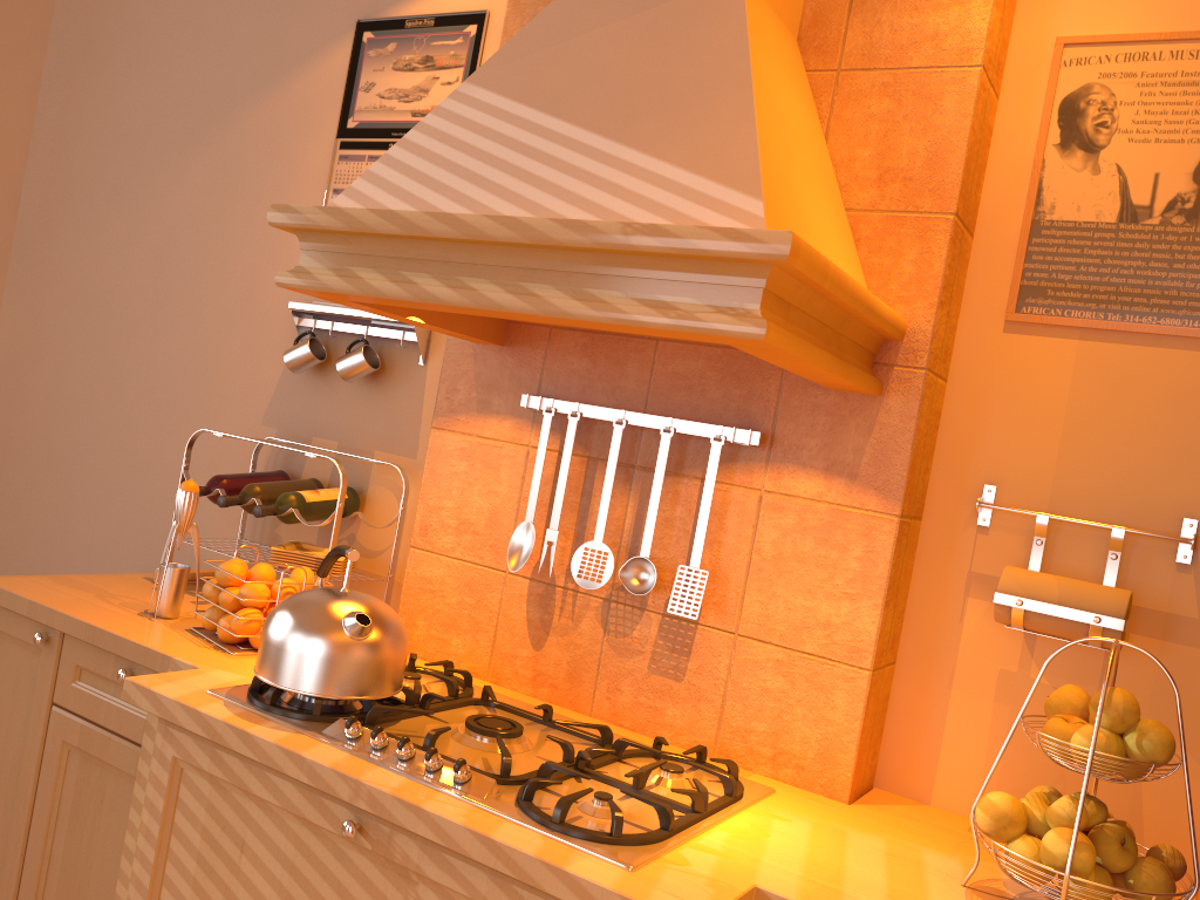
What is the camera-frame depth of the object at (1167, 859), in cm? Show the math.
Edges: (1150, 847), (1183, 876)
Real size across the view ≈ 5.7 cm
Apparent size = √((1183 - 1150)² + (876 - 847)²) = 44 px
Focal length ≈ 1040 px
Distance from the camera = focal length · real size / apparent size = 1040 · 5.7 / 44 = 134.7 cm
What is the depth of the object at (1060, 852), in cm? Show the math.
Edges: (1039, 844), (1095, 864)
Real size across the view ≈ 7.2 cm
Apparent size = √((1095 - 1039)² + (864 - 844)²) = 59 px
Distance from the camera = focal length · real size / apparent size = 1040 · 7.2 / 59 = 126.9 cm
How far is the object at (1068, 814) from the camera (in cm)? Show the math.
Edges: (1045, 811), (1094, 811)
Real size across the view ≈ 6.1 cm
Apparent size = 1094 - 1045 = 49 px
Distance from the camera = focal length · real size / apparent size = 1040 · 6.1 / 49 = 129.5 cm
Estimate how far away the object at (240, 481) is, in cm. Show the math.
Edges: (200, 494), (285, 471)
Real size across the view ≈ 20.8 cm
Apparent size = √((285 - 200)² + (494 - 471)²) = 88 px
Distance from the camera = focal length · real size / apparent size = 1040 · 20.8 / 88 = 245.8 cm
